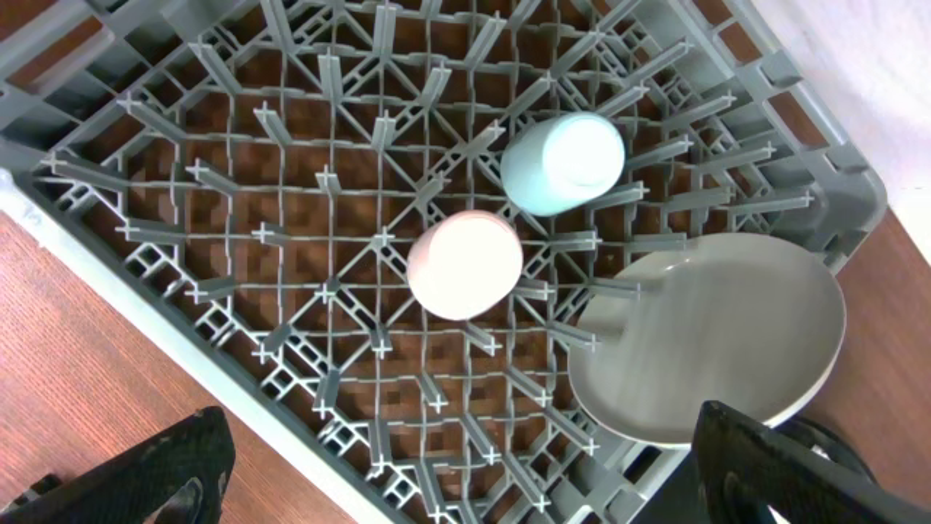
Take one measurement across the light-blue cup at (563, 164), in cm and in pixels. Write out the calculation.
Real size ≈ 6.1 cm
Edge pixels: (545, 120), (579, 204)
Size in pixels = √((579 − 545)² + (204 − 120)²) = 91 px
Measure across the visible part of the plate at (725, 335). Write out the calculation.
Real size ≈ 18.3 cm
Edge pixels: (570, 372), (844, 305)
Size in pixels = √((844 − 570)² + (372 − 305)²) = 282 px
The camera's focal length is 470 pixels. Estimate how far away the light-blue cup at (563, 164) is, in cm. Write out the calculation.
Distance from the camera = focal length × real size ÷ size in pixels = 470 × 6.1 ÷ 91 = 31.5 cm
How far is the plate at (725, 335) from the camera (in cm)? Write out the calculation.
Distance from the camera = focal length × real size ÷ size in pixels = 470 × 18.3 ÷ 282 = 30.5 cm
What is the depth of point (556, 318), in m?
0.42
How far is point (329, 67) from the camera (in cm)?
33.2
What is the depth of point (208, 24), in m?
0.35
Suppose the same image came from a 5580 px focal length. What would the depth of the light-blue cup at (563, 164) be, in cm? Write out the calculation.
Distance from the camera = focal length × real size ÷ size in pixels = 5580 × 6.1 ÷ 91 = 374.0 cm
